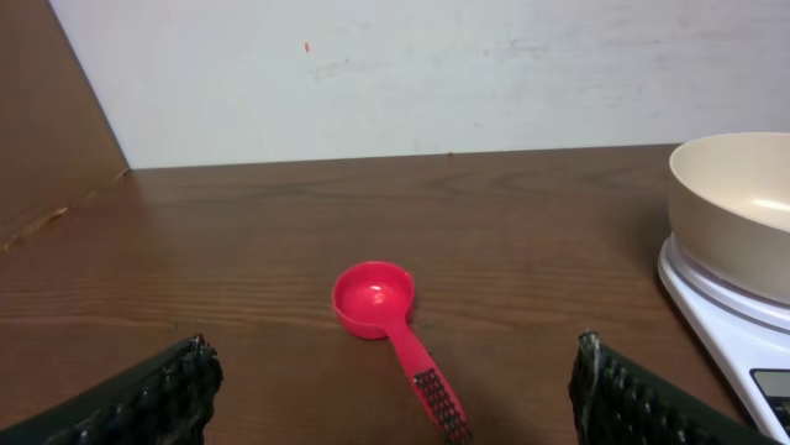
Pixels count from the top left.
- Check whether the red scoop at (384, 313) sits less than 10 cm away from the jaw tips. True or false?
- false
